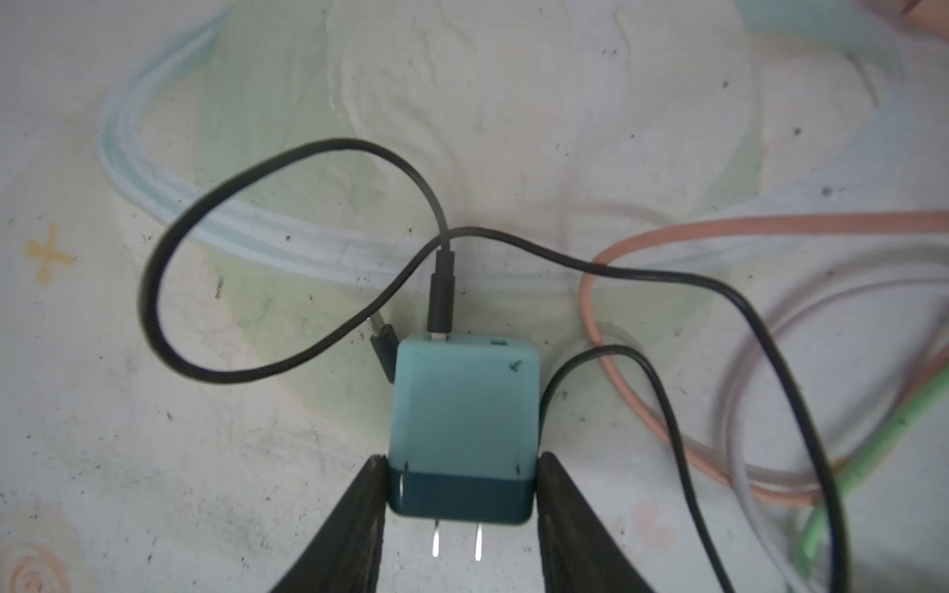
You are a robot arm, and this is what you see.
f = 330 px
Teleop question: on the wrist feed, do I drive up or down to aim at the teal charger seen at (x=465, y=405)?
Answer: up
